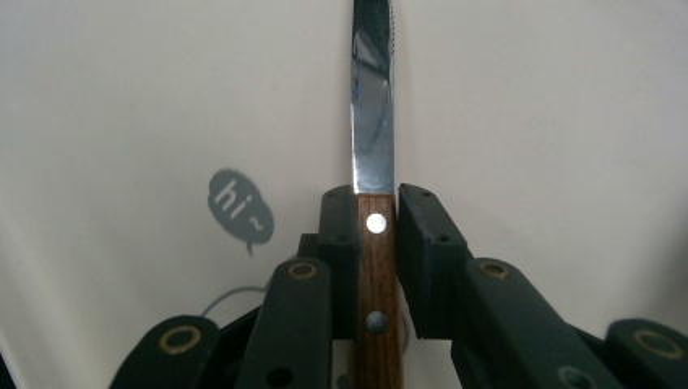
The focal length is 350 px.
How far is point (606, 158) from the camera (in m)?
0.12
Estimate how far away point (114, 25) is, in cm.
15.6
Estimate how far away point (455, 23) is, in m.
0.14
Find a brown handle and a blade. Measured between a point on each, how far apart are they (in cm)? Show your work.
Brown handle: pixel (375, 350), depth: about 8.3 cm
Blade: pixel (374, 31), depth: about 11.1 cm
Difference across the image: about 8.8 cm
Depth difference = 11.1 - 8.3 = 2.8 cm
Total distance = sqrt(difference across the image^2 + depth difference^2) = sqrt(8.8^2 + 2.8^2) = 9.2 cm
